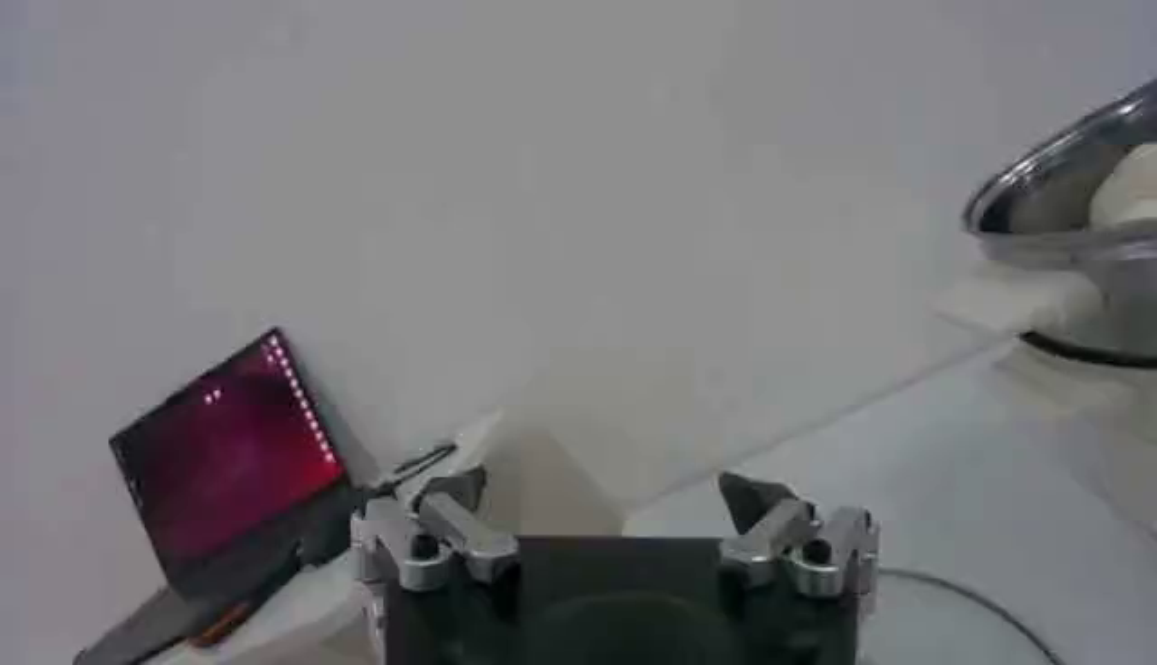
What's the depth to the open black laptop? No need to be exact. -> Approximately 91 cm.
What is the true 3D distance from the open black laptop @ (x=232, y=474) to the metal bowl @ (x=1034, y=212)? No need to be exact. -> 102 cm
